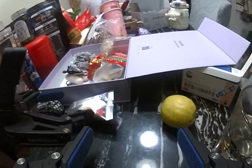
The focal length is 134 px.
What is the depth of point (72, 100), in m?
0.28
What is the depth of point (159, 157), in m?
0.18
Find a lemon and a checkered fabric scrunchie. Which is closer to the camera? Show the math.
Lemon: pixel (178, 113), depth ≈ 18.7 cm
Checkered fabric scrunchie: pixel (50, 106), depth ≈ 26.0 cm
Depths: 18.7 < 26.0
Closer to the camera: lemon
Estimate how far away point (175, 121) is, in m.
0.19
